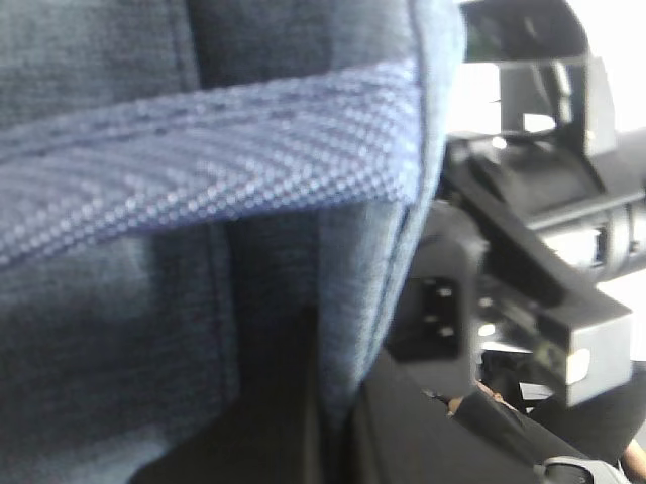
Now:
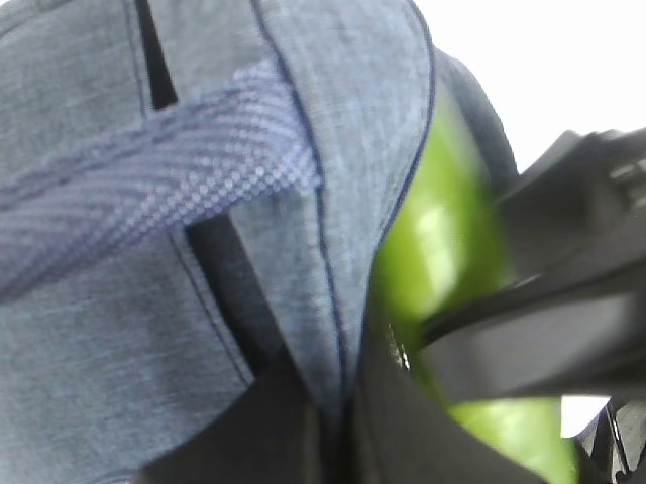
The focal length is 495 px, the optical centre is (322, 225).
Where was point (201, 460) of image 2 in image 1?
on the gripper
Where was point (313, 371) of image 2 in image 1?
on the gripper
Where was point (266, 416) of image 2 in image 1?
on the gripper
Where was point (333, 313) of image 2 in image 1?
moved
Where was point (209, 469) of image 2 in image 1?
on the gripper
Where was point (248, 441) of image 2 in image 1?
on the gripper
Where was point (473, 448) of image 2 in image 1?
on the gripper
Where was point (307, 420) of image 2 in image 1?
on the gripper
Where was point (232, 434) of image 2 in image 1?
on the gripper
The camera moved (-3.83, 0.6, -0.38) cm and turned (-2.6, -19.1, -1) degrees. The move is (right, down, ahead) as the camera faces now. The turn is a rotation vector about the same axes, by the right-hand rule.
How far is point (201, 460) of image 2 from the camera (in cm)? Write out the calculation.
In image 1: it moves with the camera, so can't triangulate
Estimated depth ≈ 5.9 cm
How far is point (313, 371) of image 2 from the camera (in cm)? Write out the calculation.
In image 1: it moves with the camera, so can't triangulate
Estimated depth ≈ 8.7 cm
